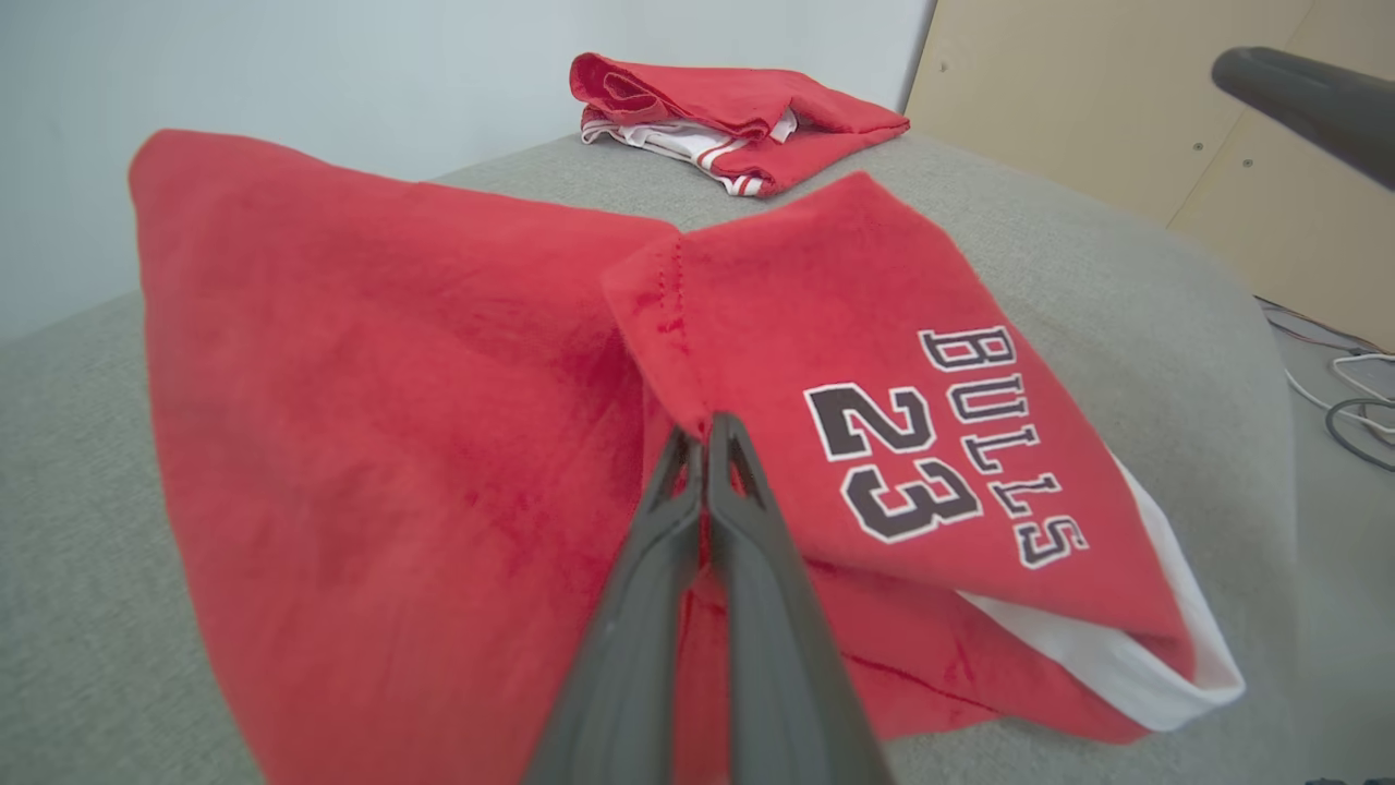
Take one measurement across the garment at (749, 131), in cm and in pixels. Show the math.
Actual span ≈ 22.4 cm
Opposite edges: (582, 117), (878, 143)
Apparent span = √((878 − 582)² + (143 − 117)²) = 297 px
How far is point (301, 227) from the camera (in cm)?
13.2
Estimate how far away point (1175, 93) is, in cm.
83.2
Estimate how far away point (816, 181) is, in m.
0.334
